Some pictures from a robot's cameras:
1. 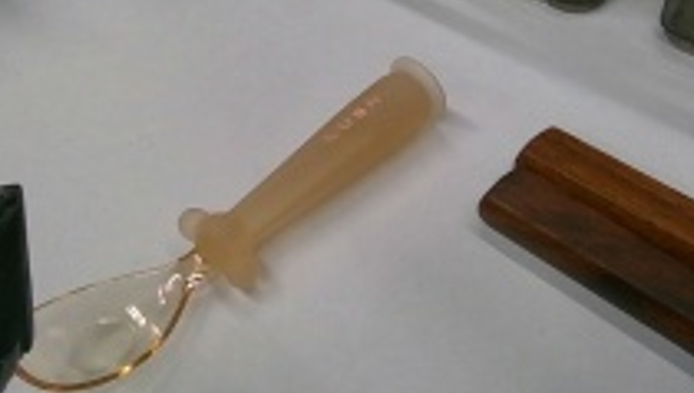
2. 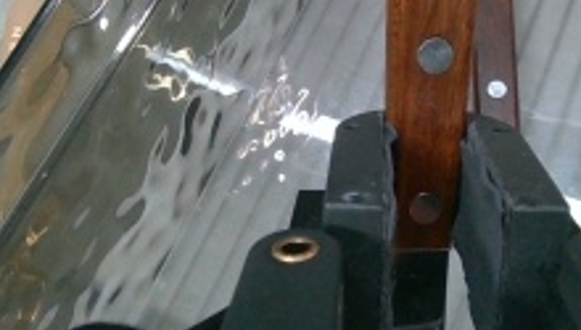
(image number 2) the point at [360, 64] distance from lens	19.8 centimetres
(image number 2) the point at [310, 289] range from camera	6.2 centimetres
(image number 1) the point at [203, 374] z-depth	16.3 centimetres
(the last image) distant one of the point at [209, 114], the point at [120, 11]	the point at [209, 114]
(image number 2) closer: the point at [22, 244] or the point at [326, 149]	the point at [22, 244]
